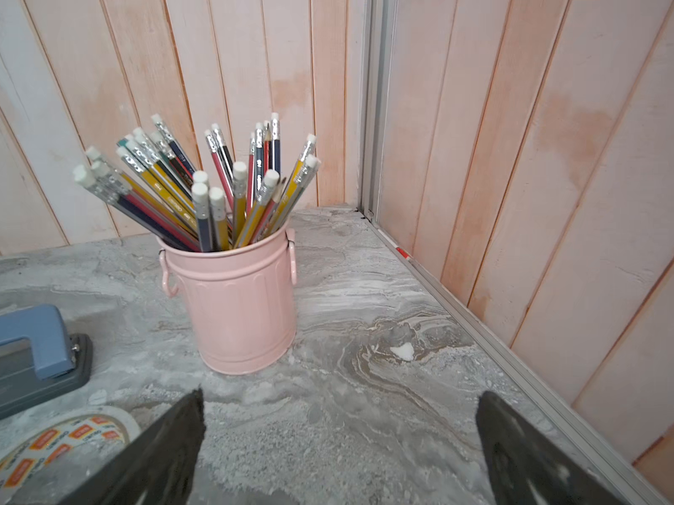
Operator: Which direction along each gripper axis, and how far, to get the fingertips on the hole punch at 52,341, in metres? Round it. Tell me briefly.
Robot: Shift 0.23m to the left, 0.07m down and 0.10m forward.
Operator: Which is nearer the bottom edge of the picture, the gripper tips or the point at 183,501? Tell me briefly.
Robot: The point at 183,501 is closer to the bottom edge than the gripper tips.
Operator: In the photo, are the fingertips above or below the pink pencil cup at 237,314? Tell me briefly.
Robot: In the photo, the fingertips are below the pink pencil cup at 237,314.
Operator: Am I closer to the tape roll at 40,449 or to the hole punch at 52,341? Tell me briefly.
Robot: The closer one is the tape roll.
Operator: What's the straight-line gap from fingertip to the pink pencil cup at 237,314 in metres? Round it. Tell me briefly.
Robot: Approximately 0.13m.
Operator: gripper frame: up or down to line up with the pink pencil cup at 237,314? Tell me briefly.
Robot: Move the gripper down.
